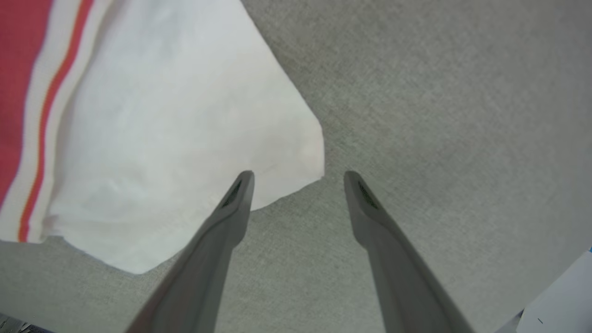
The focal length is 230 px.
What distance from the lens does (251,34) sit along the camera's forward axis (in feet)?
0.305

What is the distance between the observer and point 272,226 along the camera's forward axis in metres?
0.132

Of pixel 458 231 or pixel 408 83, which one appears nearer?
pixel 408 83

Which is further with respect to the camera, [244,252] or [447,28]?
[244,252]

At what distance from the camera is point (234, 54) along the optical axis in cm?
9.5

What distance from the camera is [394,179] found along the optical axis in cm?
13.2

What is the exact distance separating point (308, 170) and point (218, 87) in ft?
0.196

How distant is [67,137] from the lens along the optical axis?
0.098 meters

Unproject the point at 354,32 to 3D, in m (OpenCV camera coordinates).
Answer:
(0.027, -0.059, 0.100)

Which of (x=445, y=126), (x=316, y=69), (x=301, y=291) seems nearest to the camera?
(x=316, y=69)

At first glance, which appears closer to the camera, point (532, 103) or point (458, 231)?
point (532, 103)

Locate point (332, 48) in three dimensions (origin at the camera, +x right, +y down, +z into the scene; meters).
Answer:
(0.017, -0.052, 0.101)

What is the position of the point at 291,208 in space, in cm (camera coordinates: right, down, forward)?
(-0.2, 2.5, 12.9)

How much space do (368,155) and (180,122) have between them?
9.6cm

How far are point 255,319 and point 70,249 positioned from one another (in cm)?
12.8

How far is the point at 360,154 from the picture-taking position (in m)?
0.122

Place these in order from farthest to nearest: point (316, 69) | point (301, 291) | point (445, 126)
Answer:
point (301, 291)
point (445, 126)
point (316, 69)

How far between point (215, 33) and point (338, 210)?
0.109 meters

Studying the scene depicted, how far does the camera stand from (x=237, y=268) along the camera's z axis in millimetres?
142

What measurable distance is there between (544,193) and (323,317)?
19.5cm

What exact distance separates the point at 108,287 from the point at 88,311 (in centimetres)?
3.5

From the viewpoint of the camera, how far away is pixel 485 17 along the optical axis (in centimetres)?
10.8

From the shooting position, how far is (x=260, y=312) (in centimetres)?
16.3
